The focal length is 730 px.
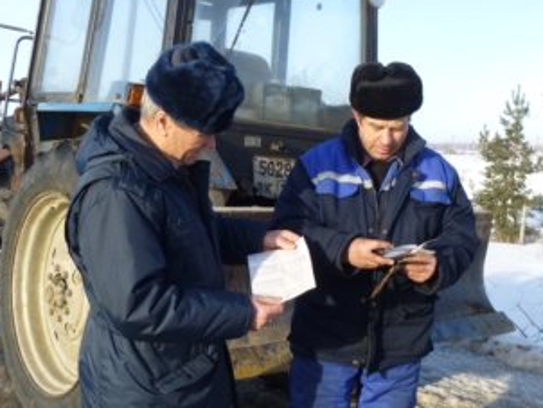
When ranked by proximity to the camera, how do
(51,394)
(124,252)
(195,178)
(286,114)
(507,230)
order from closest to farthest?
1. (124,252)
2. (195,178)
3. (51,394)
4. (286,114)
5. (507,230)

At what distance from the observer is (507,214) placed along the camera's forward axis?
1771 centimetres

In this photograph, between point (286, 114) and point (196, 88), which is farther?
point (286, 114)

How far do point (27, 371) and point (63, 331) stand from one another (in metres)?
0.27

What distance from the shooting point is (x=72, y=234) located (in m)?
1.97

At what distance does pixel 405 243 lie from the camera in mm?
2413

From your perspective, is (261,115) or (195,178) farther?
(261,115)

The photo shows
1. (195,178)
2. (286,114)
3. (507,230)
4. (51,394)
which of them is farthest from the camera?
(507,230)

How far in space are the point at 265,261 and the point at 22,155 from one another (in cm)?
314

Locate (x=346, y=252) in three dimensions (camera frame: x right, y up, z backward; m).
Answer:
(0.23, -0.15, -2.27)

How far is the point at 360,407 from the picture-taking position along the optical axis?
2.47m

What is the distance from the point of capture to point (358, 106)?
2.40 metres

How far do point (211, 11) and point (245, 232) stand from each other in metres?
1.92

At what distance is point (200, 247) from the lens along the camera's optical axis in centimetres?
201

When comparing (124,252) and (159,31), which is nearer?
(124,252)

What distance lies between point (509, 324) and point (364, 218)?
6.92 feet

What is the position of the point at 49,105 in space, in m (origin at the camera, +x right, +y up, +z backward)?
(-1.23, 0.55, -4.12)

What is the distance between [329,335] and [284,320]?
80 centimetres

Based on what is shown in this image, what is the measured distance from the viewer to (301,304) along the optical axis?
8.27 ft

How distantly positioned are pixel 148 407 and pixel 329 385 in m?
0.75

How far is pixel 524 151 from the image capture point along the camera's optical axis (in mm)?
17584

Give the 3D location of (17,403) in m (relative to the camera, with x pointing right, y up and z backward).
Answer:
(-1.43, -1.13, -4.11)

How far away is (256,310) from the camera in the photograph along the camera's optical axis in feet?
6.24
